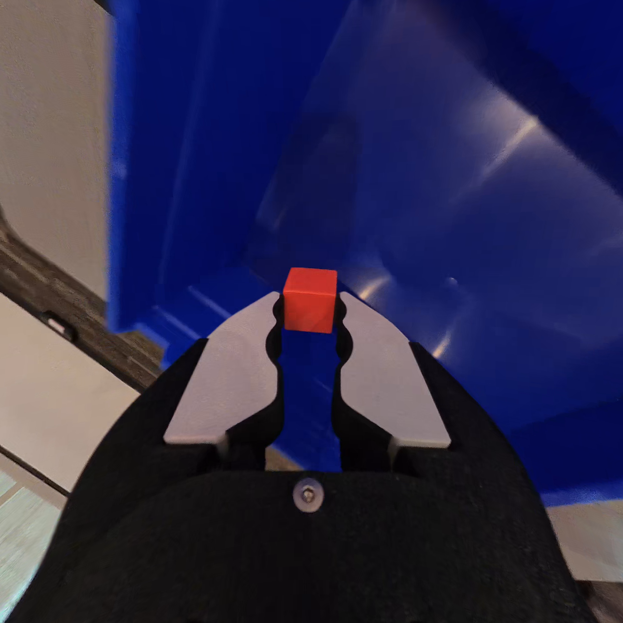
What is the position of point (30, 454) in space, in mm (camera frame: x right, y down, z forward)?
(-1840, 935, 1711)

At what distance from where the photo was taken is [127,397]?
2144 mm

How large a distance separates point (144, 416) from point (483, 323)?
191 mm

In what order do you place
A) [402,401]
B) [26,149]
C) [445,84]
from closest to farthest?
[402,401]
[445,84]
[26,149]

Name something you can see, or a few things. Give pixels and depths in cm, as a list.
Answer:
- orange-red cube [309, 300]: 12.6 cm

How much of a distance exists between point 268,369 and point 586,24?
0.171 meters

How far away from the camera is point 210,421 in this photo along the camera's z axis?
6.6cm

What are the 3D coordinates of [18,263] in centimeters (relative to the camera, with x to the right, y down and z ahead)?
(-207.8, -34.0, 185.5)

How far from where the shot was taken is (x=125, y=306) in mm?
135

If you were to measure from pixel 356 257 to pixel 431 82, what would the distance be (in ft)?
0.308

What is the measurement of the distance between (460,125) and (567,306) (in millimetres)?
119

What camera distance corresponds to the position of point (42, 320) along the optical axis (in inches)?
84.57

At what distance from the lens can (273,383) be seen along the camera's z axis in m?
0.077

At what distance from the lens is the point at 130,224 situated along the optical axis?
0.334 feet

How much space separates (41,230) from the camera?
287mm

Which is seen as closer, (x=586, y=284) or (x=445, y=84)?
(x=445, y=84)

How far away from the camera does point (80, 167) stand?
0.222m
